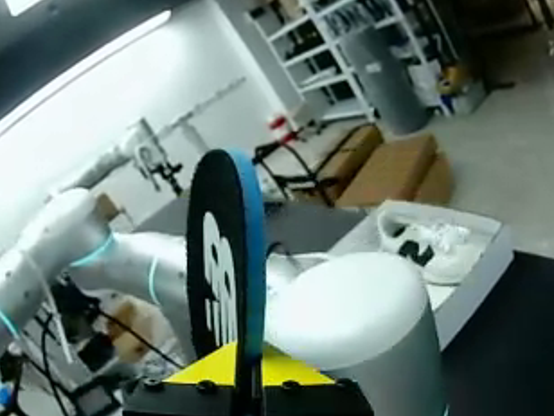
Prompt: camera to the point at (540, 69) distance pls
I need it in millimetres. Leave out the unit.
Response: 3044

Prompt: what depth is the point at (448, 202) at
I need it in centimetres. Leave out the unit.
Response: 232.9

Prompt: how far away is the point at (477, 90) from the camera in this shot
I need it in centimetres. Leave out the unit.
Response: 320.8

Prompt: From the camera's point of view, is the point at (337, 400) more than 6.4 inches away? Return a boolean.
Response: false

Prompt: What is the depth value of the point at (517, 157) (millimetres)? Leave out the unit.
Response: 2252

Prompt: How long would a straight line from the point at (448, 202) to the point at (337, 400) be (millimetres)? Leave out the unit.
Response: 2513

